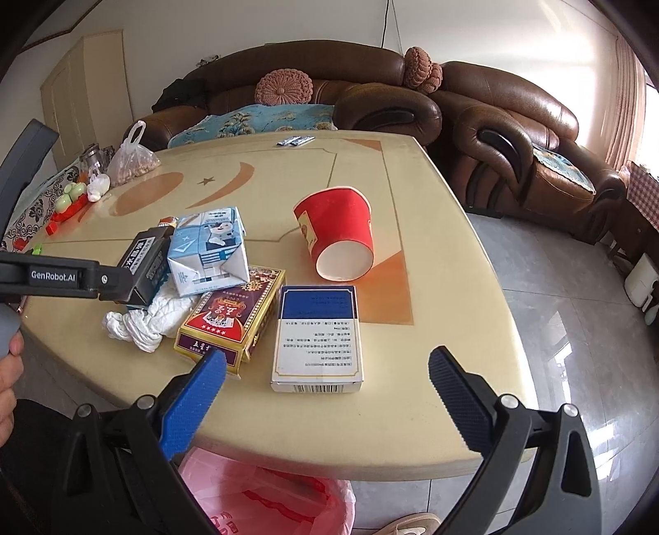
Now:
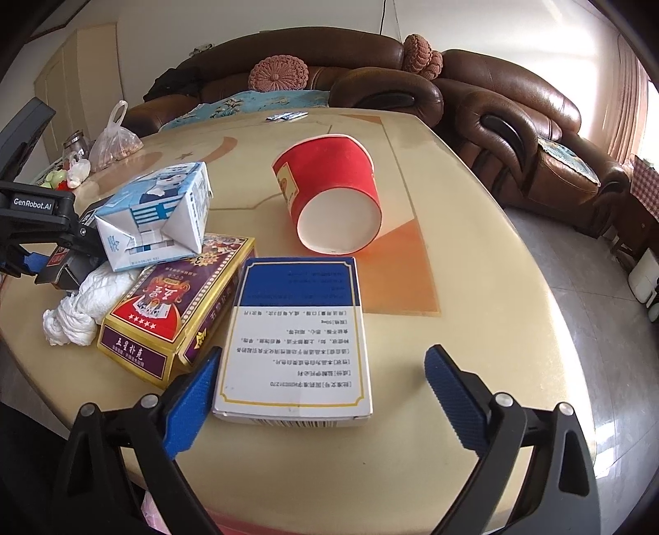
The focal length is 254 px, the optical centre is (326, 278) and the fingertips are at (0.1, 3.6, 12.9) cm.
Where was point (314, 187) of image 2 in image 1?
[328, 238]
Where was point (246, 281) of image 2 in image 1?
[284, 302]
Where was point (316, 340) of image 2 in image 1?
[331, 339]
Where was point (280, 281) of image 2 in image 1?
[307, 303]
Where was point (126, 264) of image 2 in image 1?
[191, 291]
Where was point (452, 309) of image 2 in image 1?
[423, 321]
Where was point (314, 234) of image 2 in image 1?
[327, 268]
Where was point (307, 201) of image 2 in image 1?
[323, 249]
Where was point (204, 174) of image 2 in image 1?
[239, 218]
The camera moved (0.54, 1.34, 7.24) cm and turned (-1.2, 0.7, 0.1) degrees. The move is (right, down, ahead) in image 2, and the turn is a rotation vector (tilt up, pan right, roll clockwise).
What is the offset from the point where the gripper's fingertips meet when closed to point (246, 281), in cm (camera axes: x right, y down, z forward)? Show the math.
Match in image 1: (284, 302)
Lens distortion: small
Corrected for the turn = (284, 302) rotated by (1.2, -0.7, -0.1) degrees = (281, 297)
Parallax in x = 281 - 246 = 35 px
Pixels from centre = 281 - 326 = -45 px
Depth = (focal length * move right - pixels from centre * move ahead) / parallax = (254 * 0.54 - (-45) * 7.24) / 35 = (137.16 - (-325.8)) / 35 = 462.96 / 35 = 13.2 cm
Right of the camera = (x - centre x) * depth / focal length = (246 - 326) * 13.2 / 254 = -4.2 cm
Down from the camera = (y - centre y) * depth / focal length = (281 - 278) * 13.2 / 254 = 0.2 cm
Offset = (right, down, depth) - fingertips = (-4.2, 0.2, 13.2) - (0.1, 3.6, 12.9) = (-4.3, -3.4, 0.3) cm
Would closing now pinch that exact spot? no
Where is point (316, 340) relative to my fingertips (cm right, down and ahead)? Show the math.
Match in image 1: (331, 339)
Lens distortion: small
Corrected for the turn = (331, 339) rotated by (1.2, -0.7, -0.1) degrees = (328, 333)
Parallax in x = 328 - 316 = 12 px
Pixels from centre = 328 - 326 = 2 px
Depth = (focal length * move right - pixels from centre * move ahead) / parallax = (254 * 0.54 - 2 * 7.24) / 12 = (137.16 - 14.48) / 12 = 122.68 / 12 = 10.2 cm
Right of the camera = (x - centre x) * depth / focal length = (316 - 326) * 10.2 / 254 = -0.4 cm
Down from the camera = (y - centre y) * depth / focal length = (340 - 278) * 10.2 / 254 = 2.5 cm
Offset = (right, down, depth) - fingertips = (-0.4, 2.5, 10.2) - (0.1, 3.6, 12.9) = (-0.5, -1.1, -2.7) cm
Would closing now pinch that exact spot? maybe
